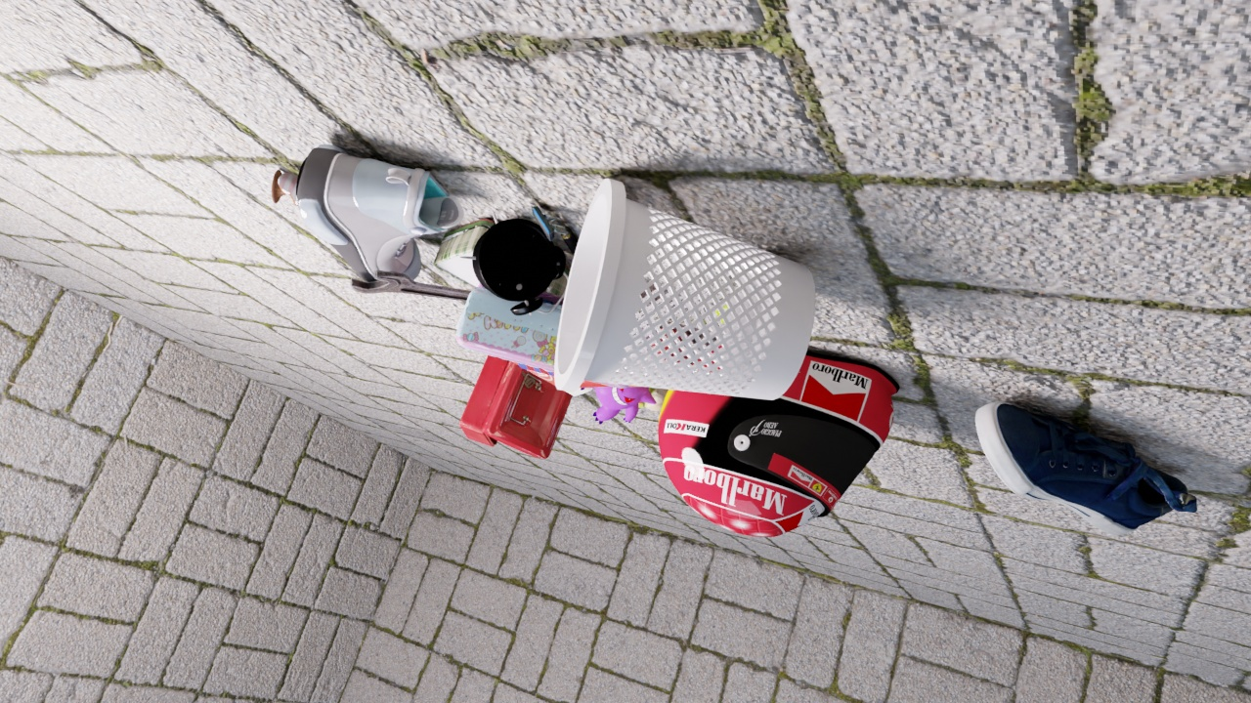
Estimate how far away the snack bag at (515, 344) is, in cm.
136.8
